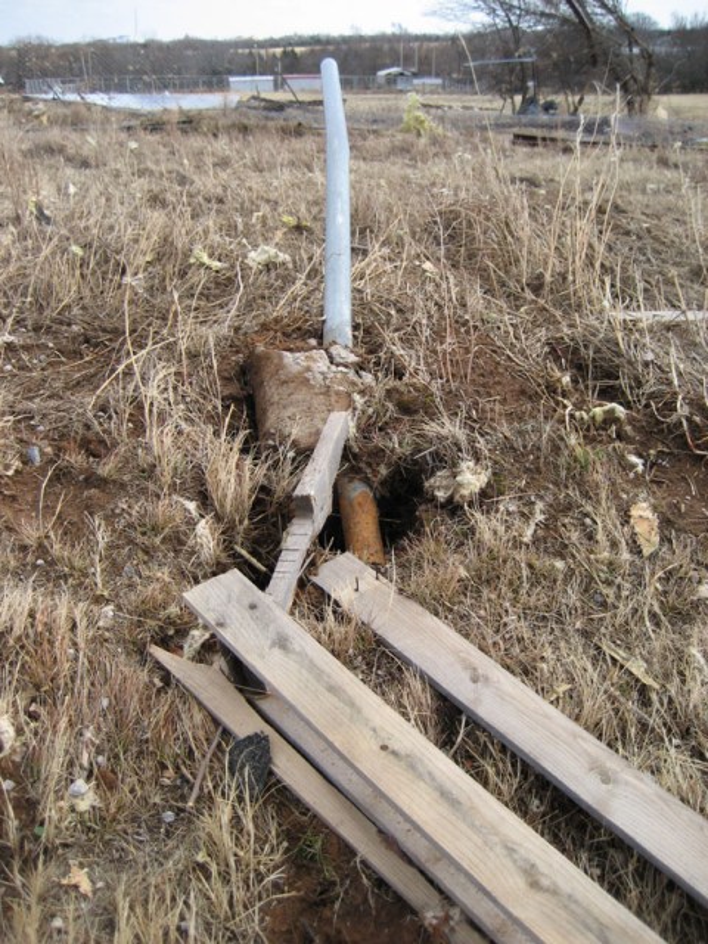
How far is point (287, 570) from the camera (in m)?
2.363
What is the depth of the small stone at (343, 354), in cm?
328.5
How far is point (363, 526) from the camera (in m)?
2.791
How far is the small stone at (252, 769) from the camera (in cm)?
188.2
